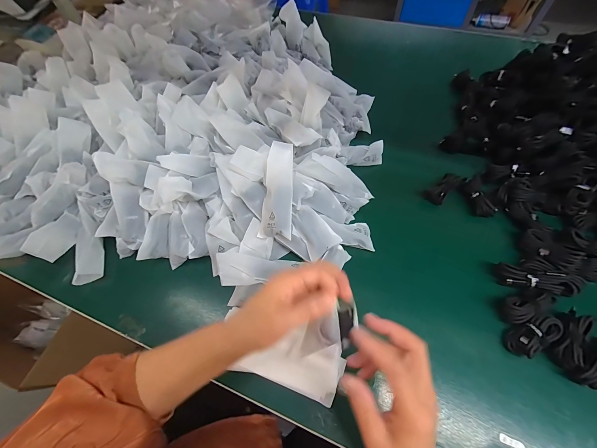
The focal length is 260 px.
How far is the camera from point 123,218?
437 millimetres

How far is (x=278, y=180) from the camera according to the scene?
0.41m

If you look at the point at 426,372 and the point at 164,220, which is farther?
the point at 164,220

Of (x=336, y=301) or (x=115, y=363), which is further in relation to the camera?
(x=115, y=363)

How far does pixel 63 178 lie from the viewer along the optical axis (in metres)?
0.46

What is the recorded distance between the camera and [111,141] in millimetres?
469

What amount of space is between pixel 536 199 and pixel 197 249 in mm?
600

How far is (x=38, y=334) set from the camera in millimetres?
932

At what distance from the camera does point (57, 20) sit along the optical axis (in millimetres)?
801

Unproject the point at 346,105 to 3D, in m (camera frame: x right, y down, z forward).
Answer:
(0.103, -0.254, 0.554)

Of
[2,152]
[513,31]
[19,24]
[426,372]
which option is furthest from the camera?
[513,31]

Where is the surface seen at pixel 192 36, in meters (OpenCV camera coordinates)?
(-0.278, -0.491, 0.677)

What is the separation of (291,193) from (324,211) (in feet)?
0.25

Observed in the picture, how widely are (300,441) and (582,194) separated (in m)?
0.65

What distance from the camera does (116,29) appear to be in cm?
57.4

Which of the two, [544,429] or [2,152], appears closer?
[544,429]

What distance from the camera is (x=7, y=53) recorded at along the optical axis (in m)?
0.70

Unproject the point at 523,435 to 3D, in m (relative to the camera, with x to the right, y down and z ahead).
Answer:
(0.283, 0.266, 0.325)

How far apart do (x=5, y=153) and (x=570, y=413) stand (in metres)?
1.00

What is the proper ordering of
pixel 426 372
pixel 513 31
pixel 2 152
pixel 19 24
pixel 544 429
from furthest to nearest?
pixel 513 31 > pixel 19 24 > pixel 2 152 > pixel 544 429 > pixel 426 372

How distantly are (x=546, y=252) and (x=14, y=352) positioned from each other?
5.091 feet

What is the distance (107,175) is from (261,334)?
0.39 meters

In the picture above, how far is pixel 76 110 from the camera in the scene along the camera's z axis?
1.784ft
